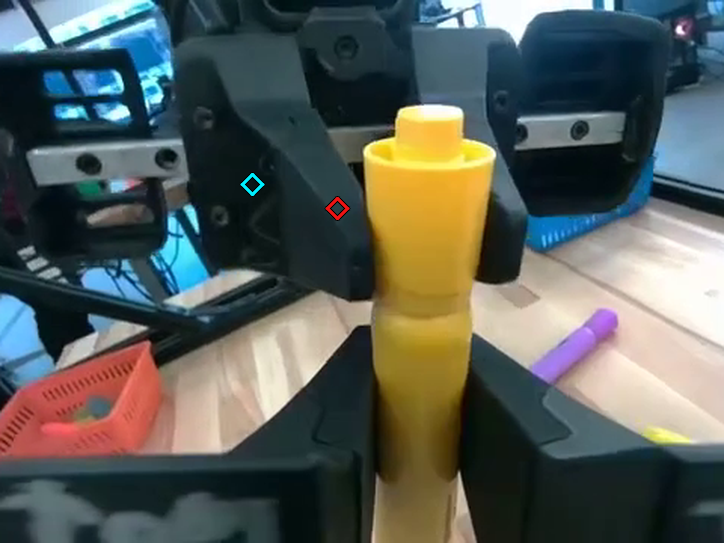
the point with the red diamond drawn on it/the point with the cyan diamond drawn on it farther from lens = point with the cyan diamond drawn on it
